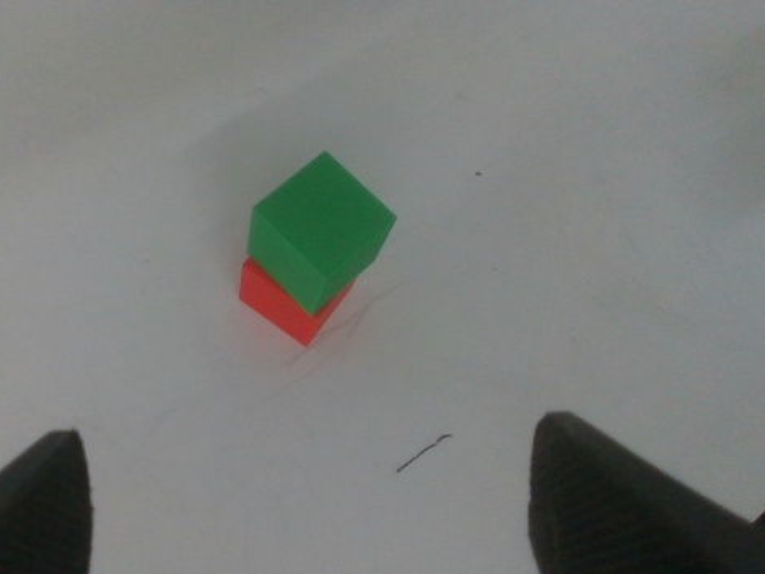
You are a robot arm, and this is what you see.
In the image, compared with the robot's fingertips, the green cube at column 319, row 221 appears higher.
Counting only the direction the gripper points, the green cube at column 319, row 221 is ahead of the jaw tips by 232 millimetres.
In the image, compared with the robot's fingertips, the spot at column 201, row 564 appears lower.
